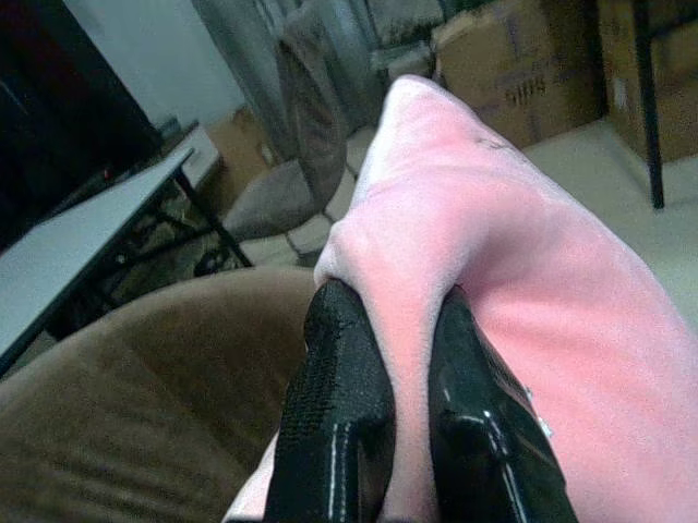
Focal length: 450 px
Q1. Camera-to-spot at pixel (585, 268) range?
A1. 11.5 centimeters

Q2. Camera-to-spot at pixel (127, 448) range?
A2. 52.3 centimeters

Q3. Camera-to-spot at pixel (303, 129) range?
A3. 121.0 centimeters

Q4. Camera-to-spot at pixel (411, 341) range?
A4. 6.7 centimeters

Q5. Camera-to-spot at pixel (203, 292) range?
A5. 58.7 centimeters

